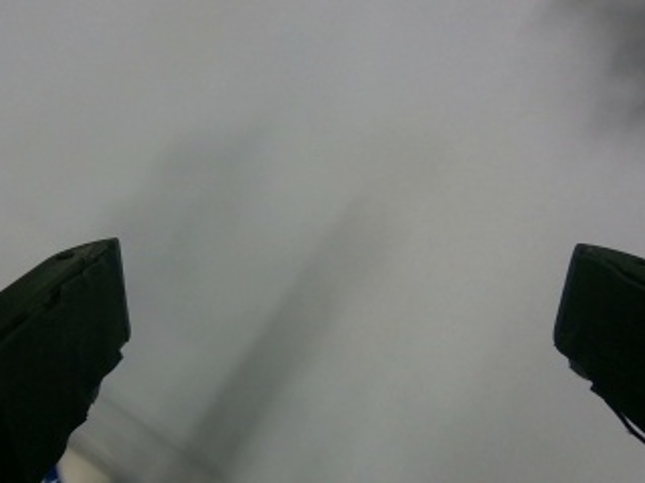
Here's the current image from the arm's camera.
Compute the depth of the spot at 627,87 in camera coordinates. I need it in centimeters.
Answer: 28.7
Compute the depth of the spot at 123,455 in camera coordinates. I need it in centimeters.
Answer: 19.1
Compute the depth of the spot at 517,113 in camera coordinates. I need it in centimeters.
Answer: 27.1
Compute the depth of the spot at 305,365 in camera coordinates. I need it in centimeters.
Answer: 21.3
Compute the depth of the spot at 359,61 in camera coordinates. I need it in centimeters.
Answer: 26.8
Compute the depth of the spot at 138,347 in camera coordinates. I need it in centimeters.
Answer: 20.5
